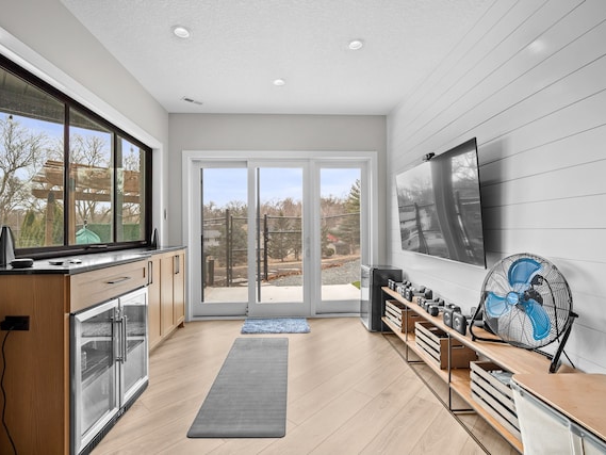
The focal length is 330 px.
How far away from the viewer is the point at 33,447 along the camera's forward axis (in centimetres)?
155

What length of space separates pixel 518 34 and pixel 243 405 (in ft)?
9.36

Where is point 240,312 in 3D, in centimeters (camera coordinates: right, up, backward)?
(-84, -113, -431)

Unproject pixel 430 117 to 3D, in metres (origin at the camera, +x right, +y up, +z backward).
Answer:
(1.19, 1.02, -3.06)

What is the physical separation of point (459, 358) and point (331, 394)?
931 millimetres

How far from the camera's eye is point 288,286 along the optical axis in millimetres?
4305

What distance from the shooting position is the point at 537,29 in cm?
177

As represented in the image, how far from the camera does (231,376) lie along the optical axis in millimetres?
2597

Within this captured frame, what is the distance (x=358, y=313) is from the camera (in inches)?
174

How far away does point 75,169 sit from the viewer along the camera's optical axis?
2.53 meters

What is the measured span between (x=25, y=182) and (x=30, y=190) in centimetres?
6

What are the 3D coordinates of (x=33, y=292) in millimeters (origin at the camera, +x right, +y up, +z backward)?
(-1321, -319, -1565)

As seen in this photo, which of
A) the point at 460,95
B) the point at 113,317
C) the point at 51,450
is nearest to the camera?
the point at 51,450

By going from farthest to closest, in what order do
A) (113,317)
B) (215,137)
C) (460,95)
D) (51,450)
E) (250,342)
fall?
1. (215,137)
2. (250,342)
3. (460,95)
4. (113,317)
5. (51,450)

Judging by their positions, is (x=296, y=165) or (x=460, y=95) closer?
(x=460, y=95)

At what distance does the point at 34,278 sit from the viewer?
1.56m

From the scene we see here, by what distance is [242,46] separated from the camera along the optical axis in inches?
104

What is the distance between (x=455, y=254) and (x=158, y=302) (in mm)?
2656

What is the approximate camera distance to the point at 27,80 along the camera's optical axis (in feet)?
6.65

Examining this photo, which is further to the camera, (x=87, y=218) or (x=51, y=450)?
(x=87, y=218)

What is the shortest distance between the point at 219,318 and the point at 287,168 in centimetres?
215

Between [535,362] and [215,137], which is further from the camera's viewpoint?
[215,137]

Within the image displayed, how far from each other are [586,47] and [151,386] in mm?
3301
